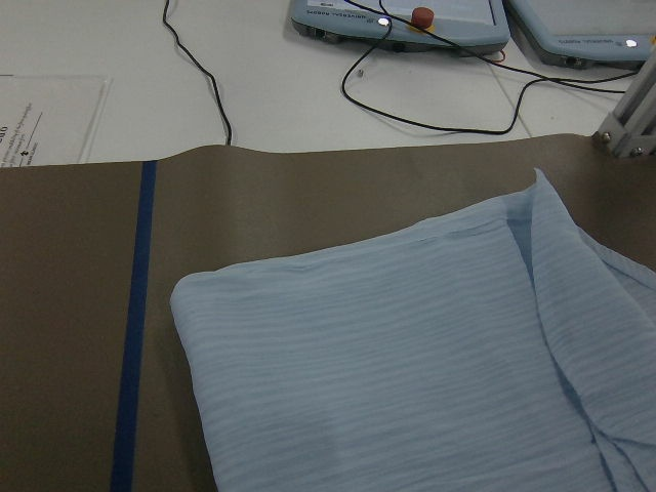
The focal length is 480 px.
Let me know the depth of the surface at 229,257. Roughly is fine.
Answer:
Approx. 31 centimeters
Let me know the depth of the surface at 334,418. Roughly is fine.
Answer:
Approx. 25 centimeters
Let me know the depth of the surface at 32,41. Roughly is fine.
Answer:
Approx. 60 centimeters
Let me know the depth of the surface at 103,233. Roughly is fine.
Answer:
Approx. 31 centimeters
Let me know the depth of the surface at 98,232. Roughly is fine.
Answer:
Approx. 31 centimeters
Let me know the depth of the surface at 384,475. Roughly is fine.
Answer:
Approx. 24 centimeters
